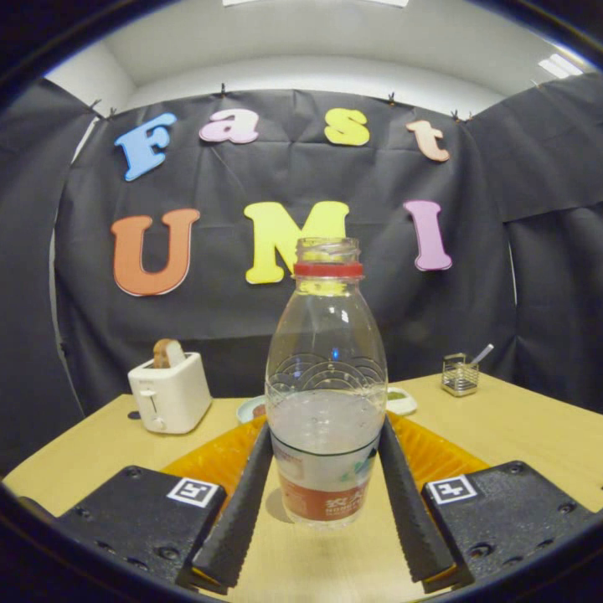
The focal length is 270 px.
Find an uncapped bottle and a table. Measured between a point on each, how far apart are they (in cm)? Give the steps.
Uncapped bottle: pixel (325, 394), depth ≈ 10.1 cm
Table: pixel (533, 435), depth ≈ 34.1 cm
Gap in the image plane ≈ 44.8 cm
Depth gap = 34.1 − 10.1 = 24.0 cm
Straight-line distance = √(gap in the image plane² + depth gap²) = √(44.8² + 24.0²) = 50.8 cm
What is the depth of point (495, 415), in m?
0.456
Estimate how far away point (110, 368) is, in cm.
69.7
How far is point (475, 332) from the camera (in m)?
0.947
